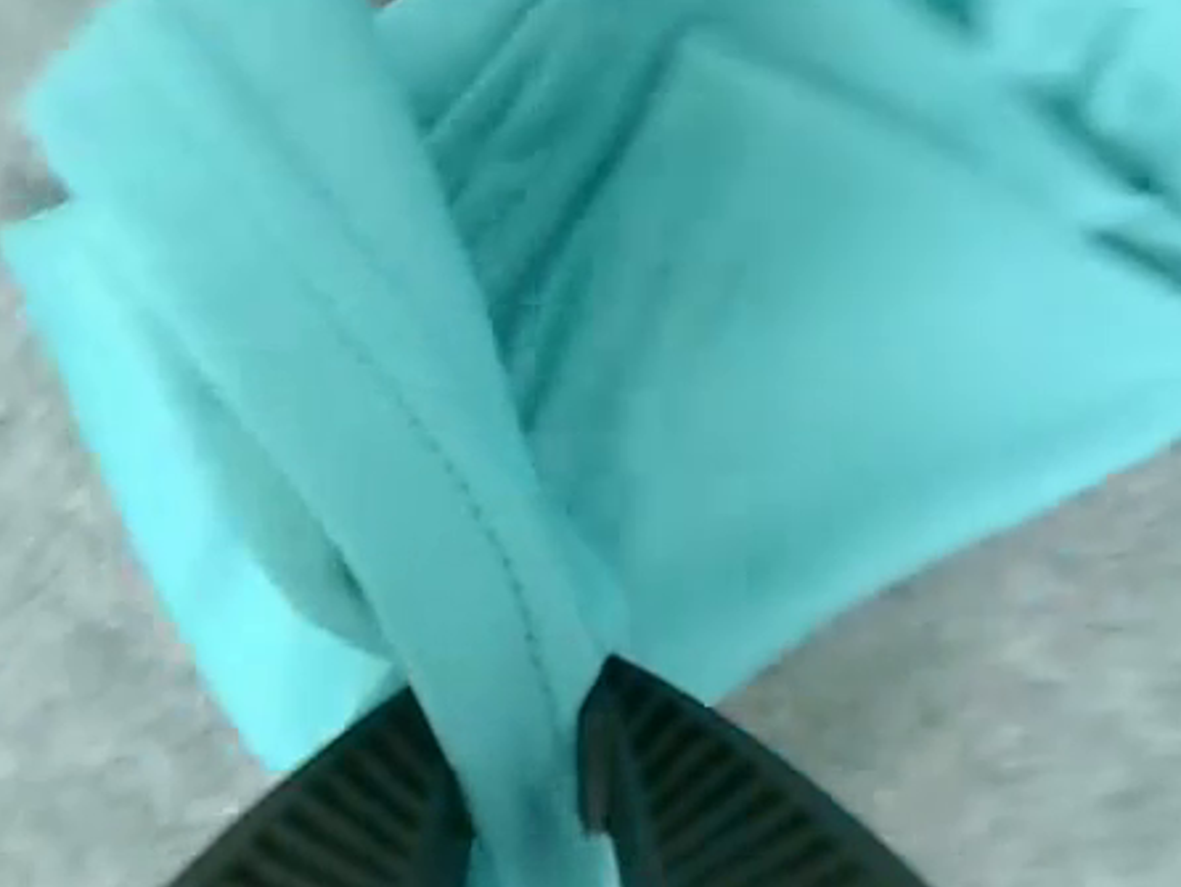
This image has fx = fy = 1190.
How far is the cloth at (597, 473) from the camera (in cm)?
18.1
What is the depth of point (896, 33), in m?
0.167
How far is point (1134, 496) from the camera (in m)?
0.205
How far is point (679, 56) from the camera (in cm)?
16.8
